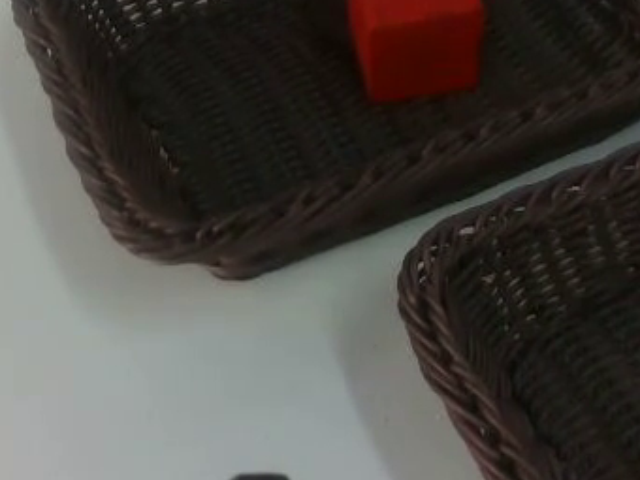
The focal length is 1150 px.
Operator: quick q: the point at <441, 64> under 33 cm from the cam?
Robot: no
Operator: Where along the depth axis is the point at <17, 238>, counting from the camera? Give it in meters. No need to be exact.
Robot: about 0.51 m
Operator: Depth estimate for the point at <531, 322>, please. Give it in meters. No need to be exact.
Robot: about 0.45 m
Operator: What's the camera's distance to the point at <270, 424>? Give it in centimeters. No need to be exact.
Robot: about 45 cm
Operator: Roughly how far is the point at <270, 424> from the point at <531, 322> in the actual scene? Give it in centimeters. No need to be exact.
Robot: about 11 cm
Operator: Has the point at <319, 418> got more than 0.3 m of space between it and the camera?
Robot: yes
